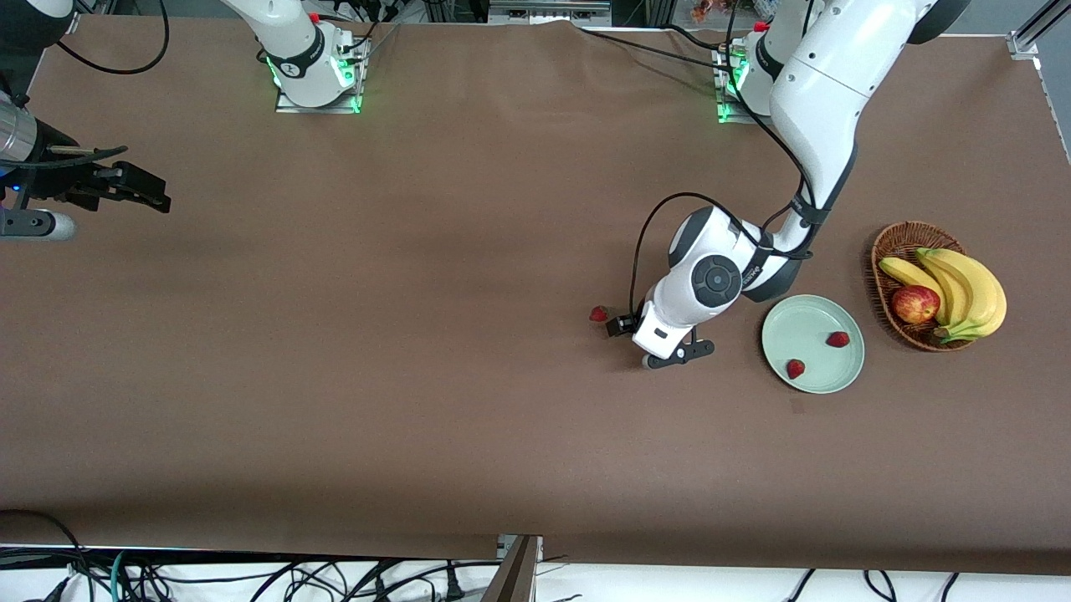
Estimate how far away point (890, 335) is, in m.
1.084
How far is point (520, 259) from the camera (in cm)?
113.9
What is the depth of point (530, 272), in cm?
112.9
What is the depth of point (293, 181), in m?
1.198
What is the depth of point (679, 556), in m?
0.959
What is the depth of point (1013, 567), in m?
0.958
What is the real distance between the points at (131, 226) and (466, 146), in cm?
73.5
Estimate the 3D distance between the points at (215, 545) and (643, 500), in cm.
76.1
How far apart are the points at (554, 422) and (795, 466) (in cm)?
45.0
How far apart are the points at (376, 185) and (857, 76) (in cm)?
91.4
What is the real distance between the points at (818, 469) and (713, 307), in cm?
50.3
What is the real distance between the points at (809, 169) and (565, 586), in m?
0.774
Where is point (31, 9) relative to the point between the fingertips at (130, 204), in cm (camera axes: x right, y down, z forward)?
12.2, -10.6, -26.8
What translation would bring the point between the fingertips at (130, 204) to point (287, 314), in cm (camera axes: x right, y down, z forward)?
1.9, 15.1, 40.1
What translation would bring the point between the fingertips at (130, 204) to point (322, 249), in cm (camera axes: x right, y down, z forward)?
7.1, 1.5, 44.8
